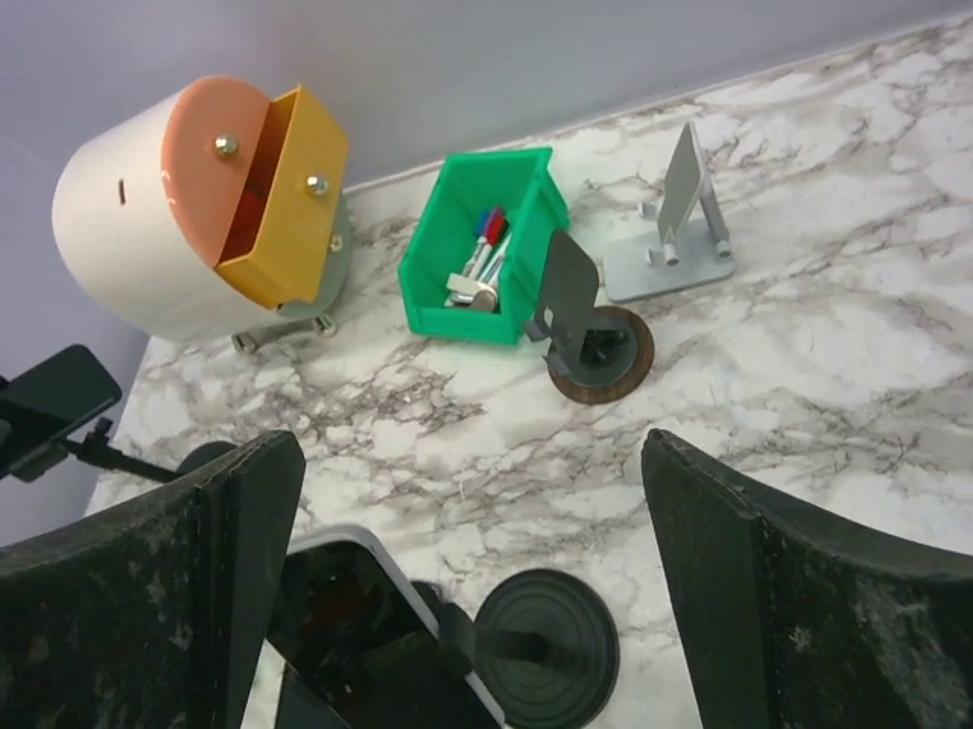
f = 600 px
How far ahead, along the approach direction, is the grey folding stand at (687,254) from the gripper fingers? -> 32.9 cm
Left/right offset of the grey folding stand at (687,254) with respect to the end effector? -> 17.9 cm to the right
